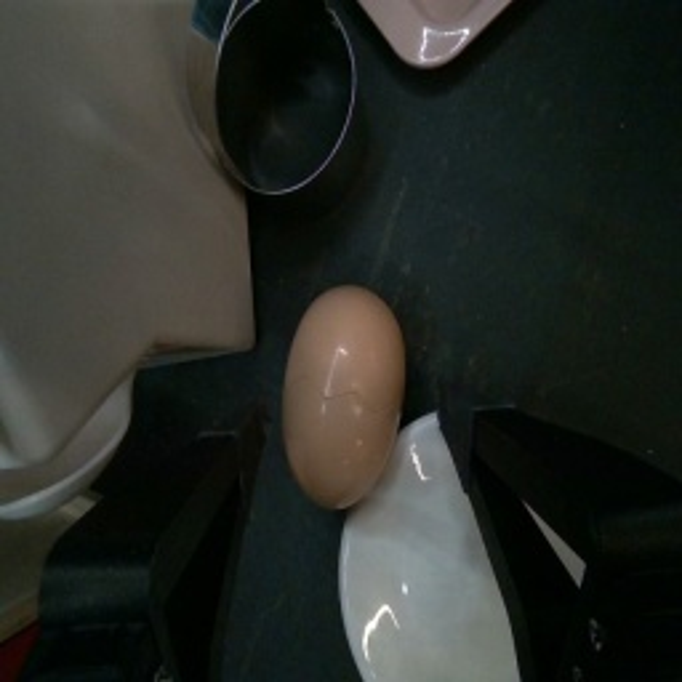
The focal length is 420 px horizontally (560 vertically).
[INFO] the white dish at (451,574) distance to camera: 16.4 centimetres.
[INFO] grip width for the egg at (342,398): 4.5 centimetres.
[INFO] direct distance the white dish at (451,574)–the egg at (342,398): 7.1 centimetres.
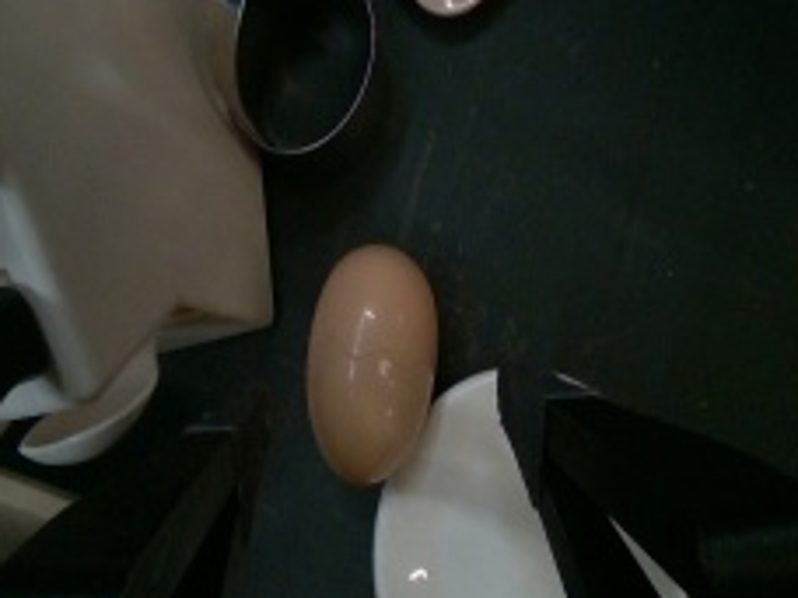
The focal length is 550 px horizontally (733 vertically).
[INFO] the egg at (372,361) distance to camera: 18.3 centimetres.
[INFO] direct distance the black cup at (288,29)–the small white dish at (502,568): 19.3 centimetres.
